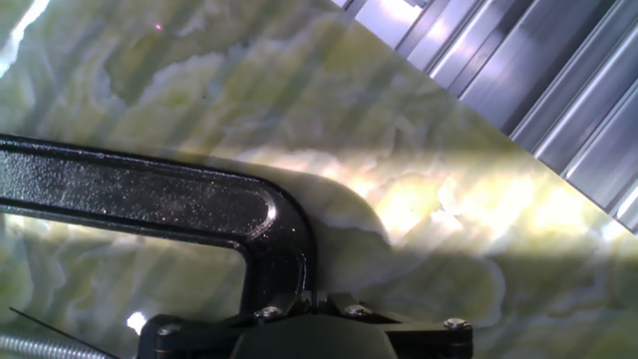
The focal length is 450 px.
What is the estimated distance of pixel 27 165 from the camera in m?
0.264

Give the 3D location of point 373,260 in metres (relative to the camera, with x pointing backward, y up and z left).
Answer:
(-0.275, -0.052, -0.031)

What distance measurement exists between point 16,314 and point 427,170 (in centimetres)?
27.4

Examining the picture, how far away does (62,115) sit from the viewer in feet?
0.901

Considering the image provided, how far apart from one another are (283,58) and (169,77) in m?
0.069

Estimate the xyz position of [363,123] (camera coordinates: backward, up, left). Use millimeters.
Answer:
(-268, 31, -25)

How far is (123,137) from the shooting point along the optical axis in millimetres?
274

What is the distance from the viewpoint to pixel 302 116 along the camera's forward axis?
269mm

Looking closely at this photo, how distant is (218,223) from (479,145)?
160mm

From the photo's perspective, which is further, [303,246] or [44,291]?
[44,291]

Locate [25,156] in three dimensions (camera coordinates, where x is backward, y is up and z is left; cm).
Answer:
(-26.3, 1.1, 17.3)

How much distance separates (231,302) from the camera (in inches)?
11.02

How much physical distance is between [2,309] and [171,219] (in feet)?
0.437

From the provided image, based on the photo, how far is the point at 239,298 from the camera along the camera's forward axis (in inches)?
11.00

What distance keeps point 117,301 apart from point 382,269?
16.6cm

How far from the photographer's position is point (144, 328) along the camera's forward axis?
0.852 ft

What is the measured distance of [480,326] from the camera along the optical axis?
0.905ft

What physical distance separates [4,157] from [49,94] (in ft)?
0.147

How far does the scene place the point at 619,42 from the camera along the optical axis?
0.261 meters
